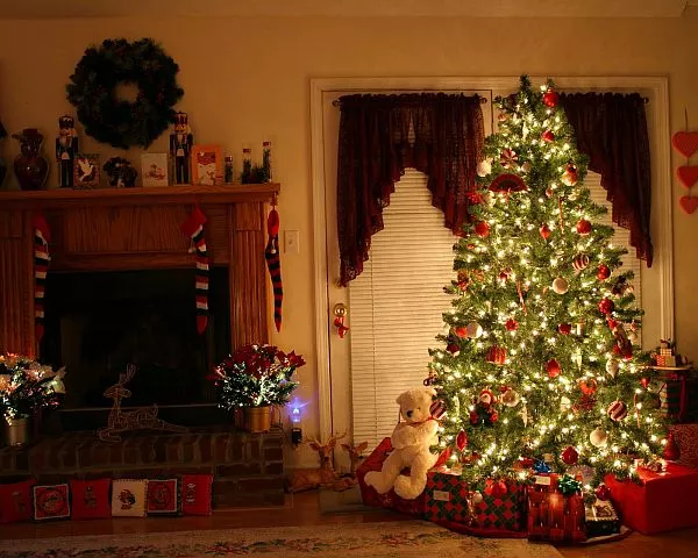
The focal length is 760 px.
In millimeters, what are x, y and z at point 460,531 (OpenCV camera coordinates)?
(537, 1222, 3654)

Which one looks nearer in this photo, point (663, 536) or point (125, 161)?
point (663, 536)

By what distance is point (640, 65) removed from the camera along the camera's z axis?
4.91 meters

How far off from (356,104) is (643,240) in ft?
6.69

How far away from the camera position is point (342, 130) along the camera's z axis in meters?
4.73

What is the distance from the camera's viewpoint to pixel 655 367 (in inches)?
186

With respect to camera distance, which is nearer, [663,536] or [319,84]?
[663,536]

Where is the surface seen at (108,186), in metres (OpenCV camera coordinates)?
(-1.47, -0.57, 4.63)

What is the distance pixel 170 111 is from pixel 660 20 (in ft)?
10.5

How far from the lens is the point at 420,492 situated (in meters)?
3.81

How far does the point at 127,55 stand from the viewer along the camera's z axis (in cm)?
461

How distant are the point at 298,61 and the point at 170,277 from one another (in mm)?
1574

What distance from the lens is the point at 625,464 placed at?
11.8 ft

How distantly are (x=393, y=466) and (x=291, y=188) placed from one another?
1.86 metres

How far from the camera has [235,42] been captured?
4.73 m

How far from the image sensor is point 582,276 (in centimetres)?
370

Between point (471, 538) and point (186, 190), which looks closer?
point (471, 538)

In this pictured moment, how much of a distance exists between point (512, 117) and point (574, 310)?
1.04 metres

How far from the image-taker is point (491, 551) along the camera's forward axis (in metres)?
3.42

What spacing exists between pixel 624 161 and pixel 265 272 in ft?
7.83

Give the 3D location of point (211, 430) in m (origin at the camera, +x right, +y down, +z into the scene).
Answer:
(-0.83, 0.91, 4.54)
